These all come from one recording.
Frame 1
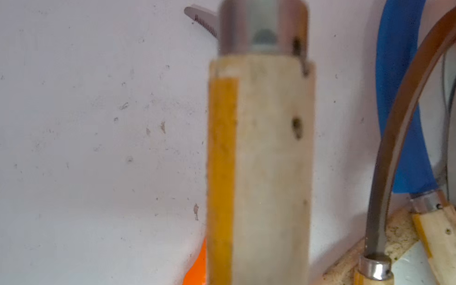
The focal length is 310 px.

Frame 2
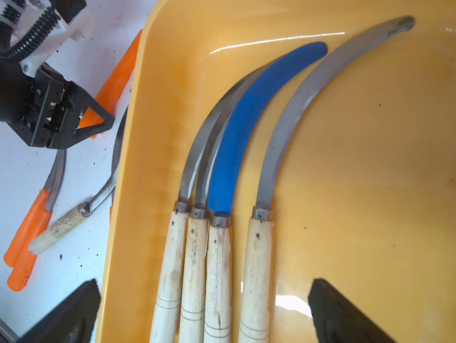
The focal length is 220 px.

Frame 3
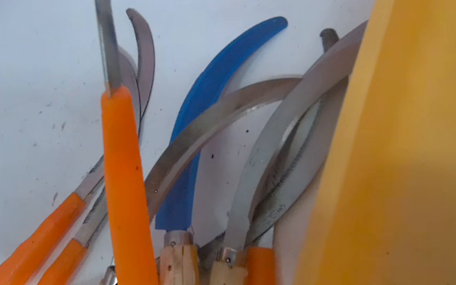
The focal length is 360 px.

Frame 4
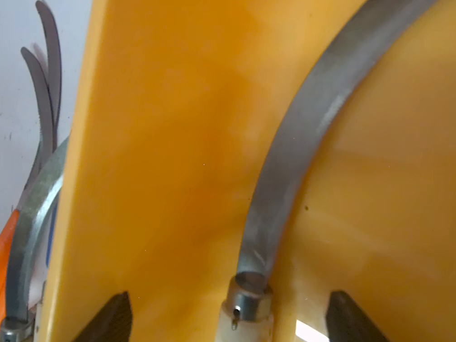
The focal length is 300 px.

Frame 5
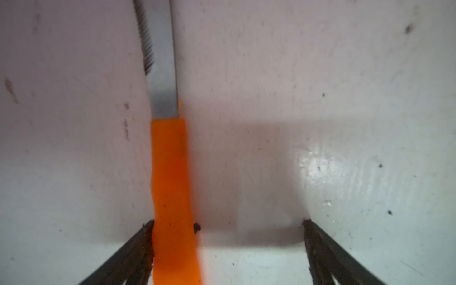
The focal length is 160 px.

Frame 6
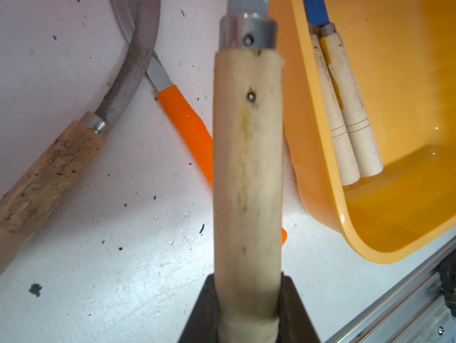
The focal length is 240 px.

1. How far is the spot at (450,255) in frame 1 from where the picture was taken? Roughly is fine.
0.15 metres
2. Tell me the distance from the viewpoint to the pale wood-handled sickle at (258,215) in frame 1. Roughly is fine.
0.05 metres
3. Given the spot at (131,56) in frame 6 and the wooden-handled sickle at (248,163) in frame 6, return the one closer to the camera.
The wooden-handled sickle at (248,163) in frame 6
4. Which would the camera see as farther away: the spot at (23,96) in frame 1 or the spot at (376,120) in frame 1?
The spot at (23,96) in frame 1
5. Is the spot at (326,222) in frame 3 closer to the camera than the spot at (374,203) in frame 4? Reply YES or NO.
NO
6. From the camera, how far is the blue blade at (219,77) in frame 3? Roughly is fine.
0.26 metres
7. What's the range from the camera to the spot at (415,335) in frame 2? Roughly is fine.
0.16 metres
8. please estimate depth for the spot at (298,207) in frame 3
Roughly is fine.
0.22 metres
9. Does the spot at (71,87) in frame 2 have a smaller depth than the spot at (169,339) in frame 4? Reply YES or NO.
NO
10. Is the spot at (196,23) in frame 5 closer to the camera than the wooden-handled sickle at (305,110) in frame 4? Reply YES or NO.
YES
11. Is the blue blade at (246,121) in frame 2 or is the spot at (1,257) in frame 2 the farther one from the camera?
The spot at (1,257) in frame 2
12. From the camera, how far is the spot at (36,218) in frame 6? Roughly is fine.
0.15 metres
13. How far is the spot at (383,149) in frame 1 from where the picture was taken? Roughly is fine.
0.17 metres
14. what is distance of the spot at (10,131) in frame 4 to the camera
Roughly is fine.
0.28 metres
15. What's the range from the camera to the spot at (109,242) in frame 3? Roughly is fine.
0.26 metres
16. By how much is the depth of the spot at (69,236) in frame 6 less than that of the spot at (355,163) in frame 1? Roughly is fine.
0.03 metres
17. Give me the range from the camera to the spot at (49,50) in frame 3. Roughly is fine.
0.36 metres
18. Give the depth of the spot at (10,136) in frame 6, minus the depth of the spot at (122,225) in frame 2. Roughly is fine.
-0.03 metres
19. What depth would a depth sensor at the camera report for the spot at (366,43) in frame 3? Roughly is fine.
0.15 metres
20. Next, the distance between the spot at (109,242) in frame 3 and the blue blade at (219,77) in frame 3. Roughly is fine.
0.14 metres
